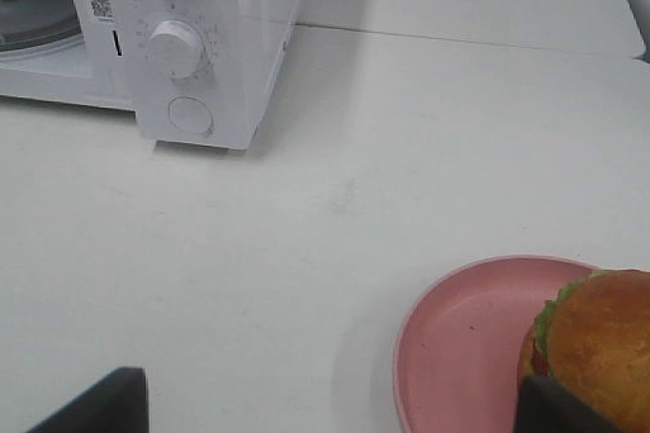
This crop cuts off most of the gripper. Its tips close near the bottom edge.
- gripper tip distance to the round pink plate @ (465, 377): 289 millimetres.
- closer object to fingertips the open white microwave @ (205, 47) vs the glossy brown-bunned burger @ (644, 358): The glossy brown-bunned burger.
